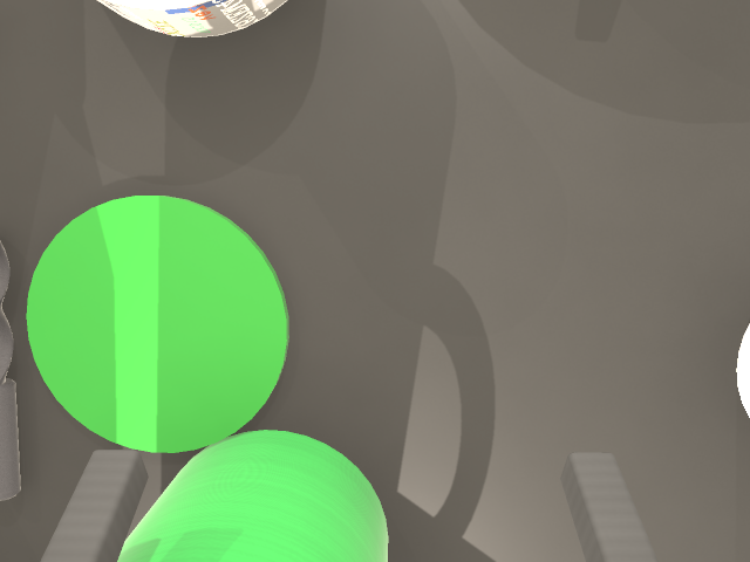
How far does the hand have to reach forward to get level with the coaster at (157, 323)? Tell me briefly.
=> The coaster: 0.068 m.
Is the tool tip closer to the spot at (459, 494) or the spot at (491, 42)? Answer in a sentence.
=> The spot at (459, 494) is closer.
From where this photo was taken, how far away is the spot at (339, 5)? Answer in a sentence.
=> The camera is 0.171 m from the spot at (339, 5).
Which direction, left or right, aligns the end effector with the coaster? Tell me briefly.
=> Left.
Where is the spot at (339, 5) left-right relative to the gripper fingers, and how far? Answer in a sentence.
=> It comes to 0.006 m to the left.
